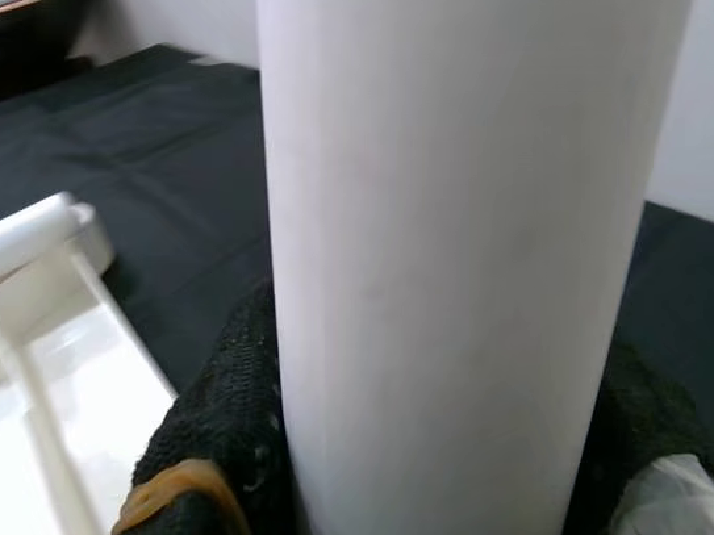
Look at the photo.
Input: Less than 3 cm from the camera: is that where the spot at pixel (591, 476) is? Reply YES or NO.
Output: NO
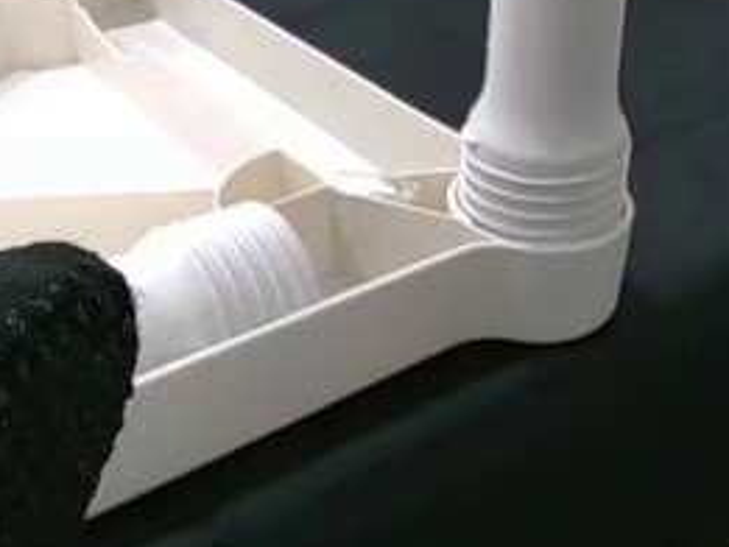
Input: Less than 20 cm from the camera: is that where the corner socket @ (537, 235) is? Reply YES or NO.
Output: NO
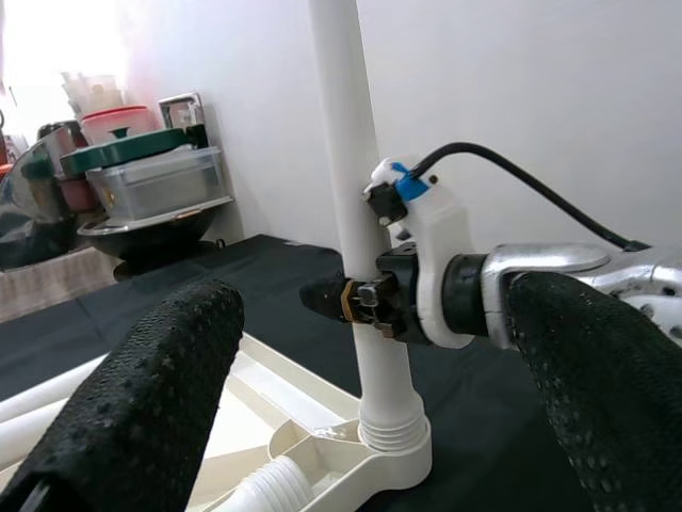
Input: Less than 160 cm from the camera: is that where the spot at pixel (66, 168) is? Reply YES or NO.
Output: YES
